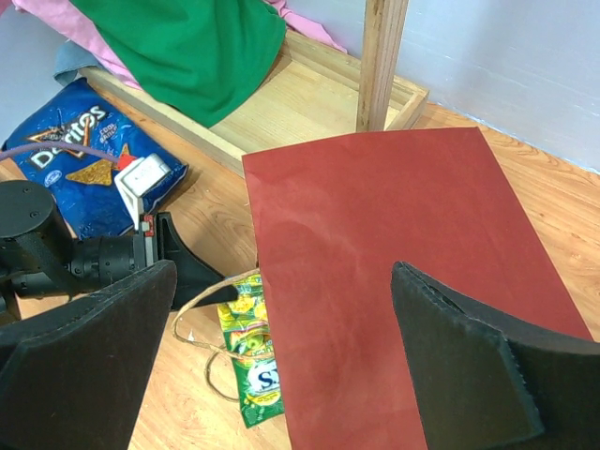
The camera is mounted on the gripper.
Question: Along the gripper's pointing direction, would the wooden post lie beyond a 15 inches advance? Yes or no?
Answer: No.

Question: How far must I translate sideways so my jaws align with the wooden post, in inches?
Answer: Right 3 inches.

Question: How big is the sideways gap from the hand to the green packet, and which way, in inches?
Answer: Left 2 inches.

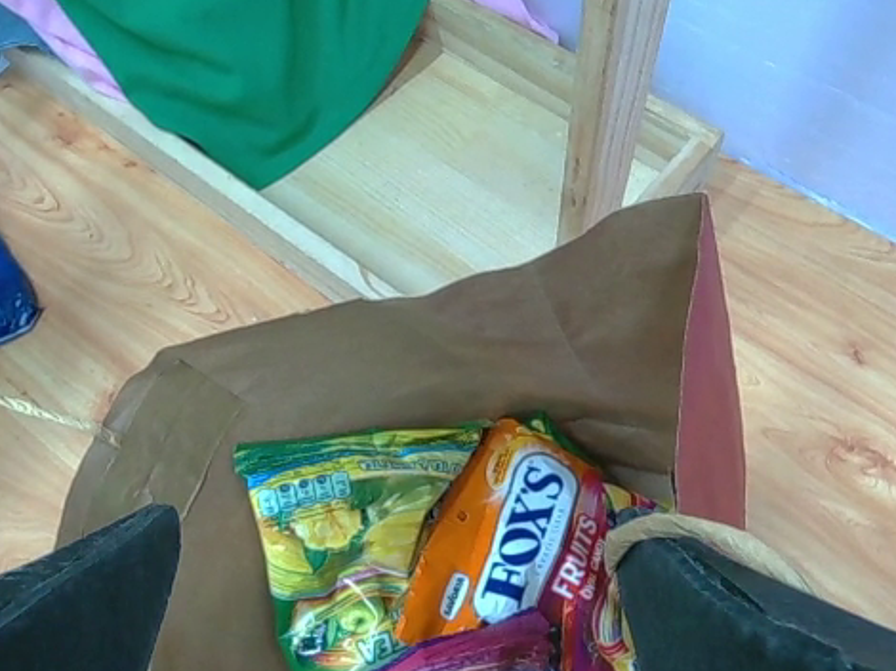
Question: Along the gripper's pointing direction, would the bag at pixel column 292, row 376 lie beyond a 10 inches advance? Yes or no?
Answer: No.

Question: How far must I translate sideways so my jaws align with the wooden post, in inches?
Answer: Right 3 inches.

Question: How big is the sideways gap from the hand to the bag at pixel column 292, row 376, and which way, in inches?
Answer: Left 2 inches.

